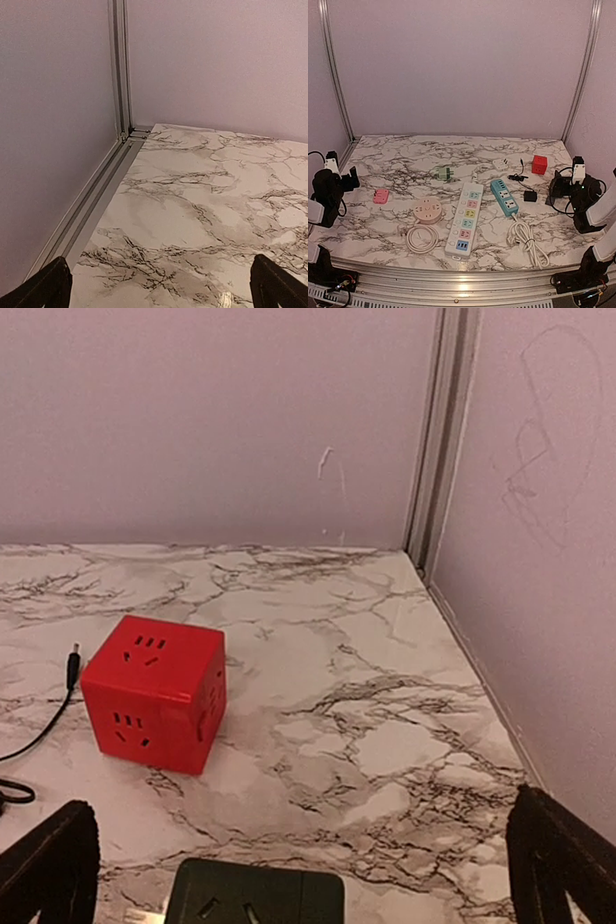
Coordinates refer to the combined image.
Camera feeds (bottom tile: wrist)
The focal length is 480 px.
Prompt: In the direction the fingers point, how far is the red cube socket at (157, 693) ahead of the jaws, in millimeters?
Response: 106 millimeters.

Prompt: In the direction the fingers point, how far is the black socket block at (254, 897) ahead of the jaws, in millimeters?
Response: 15 millimeters.

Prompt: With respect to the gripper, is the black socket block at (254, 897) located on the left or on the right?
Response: Left.

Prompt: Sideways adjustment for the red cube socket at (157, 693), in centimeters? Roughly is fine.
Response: 6 centimeters to the left.

